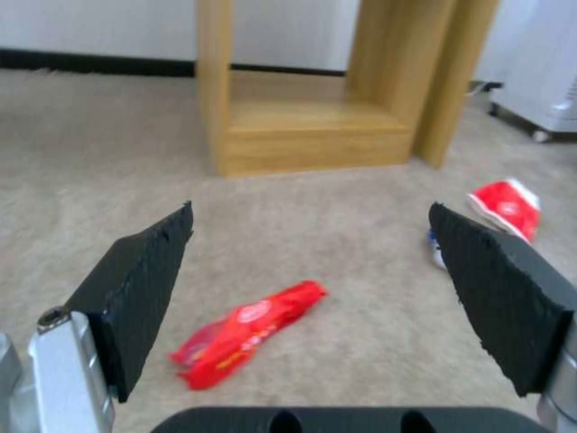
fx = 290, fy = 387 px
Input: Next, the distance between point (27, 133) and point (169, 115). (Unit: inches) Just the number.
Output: 13.0
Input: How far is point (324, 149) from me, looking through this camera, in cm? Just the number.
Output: 75.9
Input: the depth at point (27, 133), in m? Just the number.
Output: 0.692
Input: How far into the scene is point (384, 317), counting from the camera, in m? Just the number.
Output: 0.480
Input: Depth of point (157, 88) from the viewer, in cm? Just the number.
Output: 100.7
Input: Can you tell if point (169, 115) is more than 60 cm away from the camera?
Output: yes
